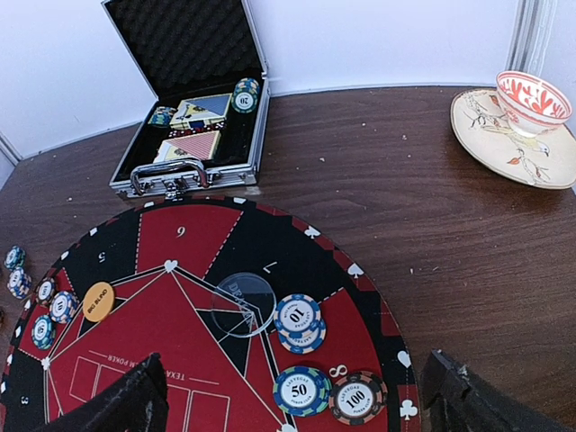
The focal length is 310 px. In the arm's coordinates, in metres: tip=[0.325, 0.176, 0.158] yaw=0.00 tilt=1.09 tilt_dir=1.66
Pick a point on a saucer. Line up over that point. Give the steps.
Saucer: at (541, 161)
Going straight down, the gripper lands at: (328, 399)
Error right in the picture ~ 0.295 m
Error up in the picture ~ 0.218 m
Picture right, in the arm's axes = (cos(yaw), sin(yaw)) = (cos(0.00), sin(0.00)) = (1.000, 0.000)
Picture up, in the arm's axes = (-sin(yaw), cos(yaw)) = (0.000, 1.000)
Move = error right * picture right + error up * picture up = 0.295 * (1.000, 0.000) + 0.218 * (0.000, 1.000) = (0.295, 0.218) m
Goal = tip + move = (0.325, 0.176) + (0.295, 0.218) = (0.620, 0.394) m
Length of the move = sqrt(0.295**2 + 0.218**2) = 0.367 m
Lined up to begin with (within 0.02 m)? 0.367 >= 0.02, so no
